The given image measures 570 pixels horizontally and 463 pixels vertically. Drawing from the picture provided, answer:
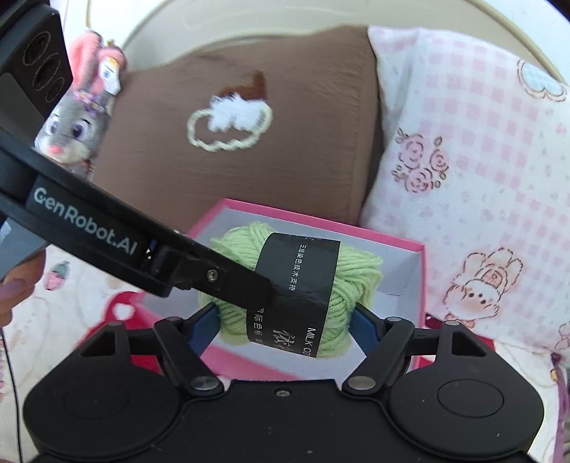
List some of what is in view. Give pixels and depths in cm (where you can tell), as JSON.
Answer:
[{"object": "black paper band", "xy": [300, 288]}, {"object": "grey plush rabbit", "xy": [76, 129], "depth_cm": 44.0}]

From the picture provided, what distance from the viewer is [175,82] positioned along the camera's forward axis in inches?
16.16

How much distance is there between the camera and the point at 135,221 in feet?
0.217

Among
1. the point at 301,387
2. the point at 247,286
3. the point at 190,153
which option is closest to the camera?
the point at 301,387

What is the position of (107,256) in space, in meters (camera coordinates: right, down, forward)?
(-0.050, 0.003, 0.064)

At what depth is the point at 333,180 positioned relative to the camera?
0.331 metres

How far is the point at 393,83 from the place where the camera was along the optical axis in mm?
276

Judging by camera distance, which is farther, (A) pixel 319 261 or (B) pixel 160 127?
(B) pixel 160 127

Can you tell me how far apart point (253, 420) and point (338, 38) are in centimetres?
38.4

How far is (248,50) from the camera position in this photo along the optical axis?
33.2 cm

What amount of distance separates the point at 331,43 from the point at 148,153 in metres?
0.371

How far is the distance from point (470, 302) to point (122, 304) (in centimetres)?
53.4

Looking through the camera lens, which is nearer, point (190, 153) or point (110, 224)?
point (110, 224)

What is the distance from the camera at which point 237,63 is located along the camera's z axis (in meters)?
0.341

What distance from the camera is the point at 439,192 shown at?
0.884 ft

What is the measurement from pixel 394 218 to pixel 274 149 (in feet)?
0.597

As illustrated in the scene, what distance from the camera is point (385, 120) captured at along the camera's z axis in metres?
0.316

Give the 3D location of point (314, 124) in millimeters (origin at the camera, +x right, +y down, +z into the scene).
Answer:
(41, -152, 305)
